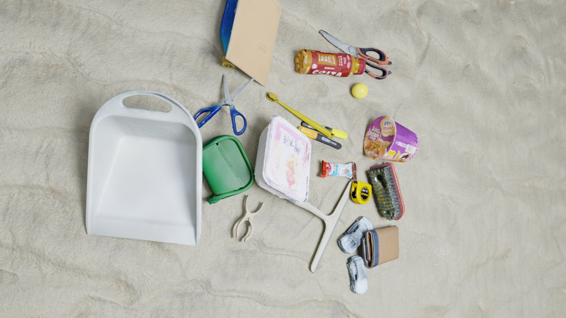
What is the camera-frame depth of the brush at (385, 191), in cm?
101.8
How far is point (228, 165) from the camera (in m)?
0.833
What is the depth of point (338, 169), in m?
0.974
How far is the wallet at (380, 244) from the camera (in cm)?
98.9
